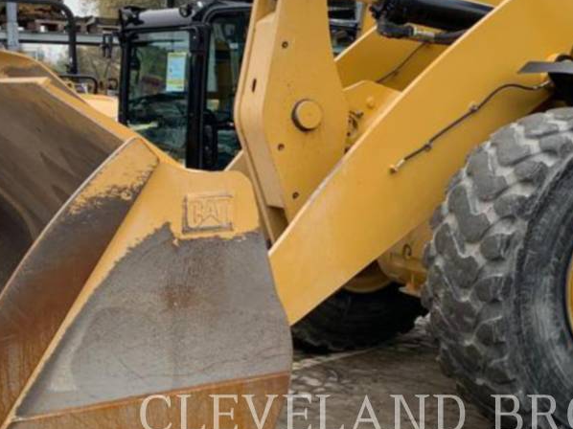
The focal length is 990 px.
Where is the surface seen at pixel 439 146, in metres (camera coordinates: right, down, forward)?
(0.58, -0.26, 3.73)

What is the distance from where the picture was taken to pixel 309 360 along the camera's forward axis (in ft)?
16.9

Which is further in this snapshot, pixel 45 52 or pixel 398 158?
pixel 45 52

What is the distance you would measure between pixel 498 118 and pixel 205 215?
156cm

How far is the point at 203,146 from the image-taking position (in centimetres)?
776

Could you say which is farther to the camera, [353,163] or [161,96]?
[161,96]

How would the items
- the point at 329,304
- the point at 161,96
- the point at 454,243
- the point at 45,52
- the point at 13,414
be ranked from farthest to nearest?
the point at 45,52 > the point at 161,96 > the point at 329,304 > the point at 454,243 > the point at 13,414

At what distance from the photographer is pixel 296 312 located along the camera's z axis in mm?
3405

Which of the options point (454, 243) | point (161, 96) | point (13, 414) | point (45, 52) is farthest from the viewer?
point (45, 52)

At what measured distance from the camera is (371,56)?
4.72 m

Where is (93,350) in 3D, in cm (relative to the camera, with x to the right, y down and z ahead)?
(-49, 35, 266)

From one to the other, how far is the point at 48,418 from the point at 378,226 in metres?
1.45

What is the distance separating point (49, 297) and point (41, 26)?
16122 millimetres

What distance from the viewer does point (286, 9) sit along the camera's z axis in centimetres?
363

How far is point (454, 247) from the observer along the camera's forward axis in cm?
339

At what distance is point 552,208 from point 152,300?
145 centimetres

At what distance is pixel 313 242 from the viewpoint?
11.3 feet

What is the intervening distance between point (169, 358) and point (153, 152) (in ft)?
1.83

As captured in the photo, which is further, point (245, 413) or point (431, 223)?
point (431, 223)

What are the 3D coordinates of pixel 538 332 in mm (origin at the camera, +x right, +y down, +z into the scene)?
(870, 413, 3377)

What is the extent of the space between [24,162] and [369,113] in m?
1.37

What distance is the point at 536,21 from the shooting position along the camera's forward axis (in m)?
3.87

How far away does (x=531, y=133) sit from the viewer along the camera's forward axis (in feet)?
11.5
